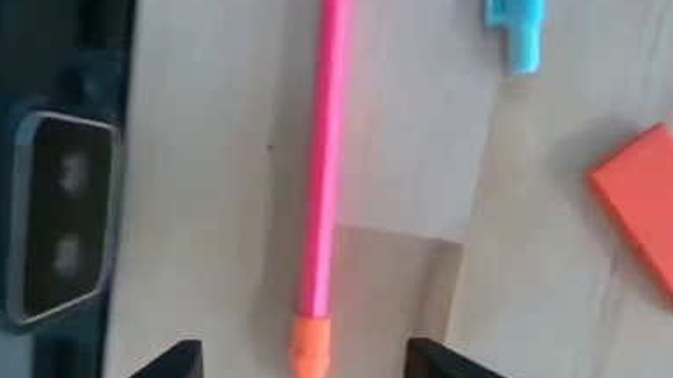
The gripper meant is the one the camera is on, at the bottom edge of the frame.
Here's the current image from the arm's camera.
State whether the light blue pencil at (513, 2) appears left or right of the gripper.
right
State whether the orange-red eraser appears left or right of the gripper.
right
For this image, determine the depth of the orange-red eraser. (Unit: millimeters) Number only.
143
In the gripper's own frame, what is the left/right and up/down move toward the salmon-pink pencil at (322, 140), in millimeters? Number only. Positive means right and down.
(6, -34)
How far away from the viewer does the light blue pencil at (513, 2) sit, in millimeters? Number only.
137
